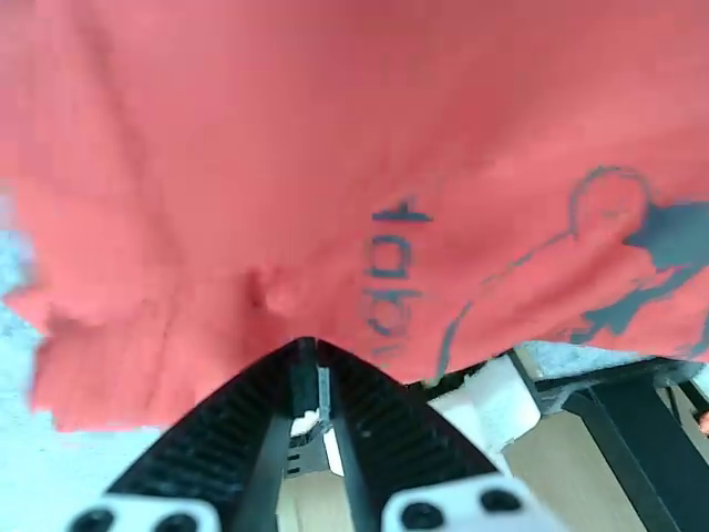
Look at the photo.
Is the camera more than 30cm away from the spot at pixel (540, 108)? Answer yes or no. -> No
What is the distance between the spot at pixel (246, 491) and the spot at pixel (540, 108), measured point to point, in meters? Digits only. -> 0.109
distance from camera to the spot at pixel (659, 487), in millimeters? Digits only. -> 269
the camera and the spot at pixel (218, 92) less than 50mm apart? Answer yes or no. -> No
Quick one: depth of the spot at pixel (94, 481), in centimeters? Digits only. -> 23.7
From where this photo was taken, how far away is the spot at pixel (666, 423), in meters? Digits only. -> 0.289
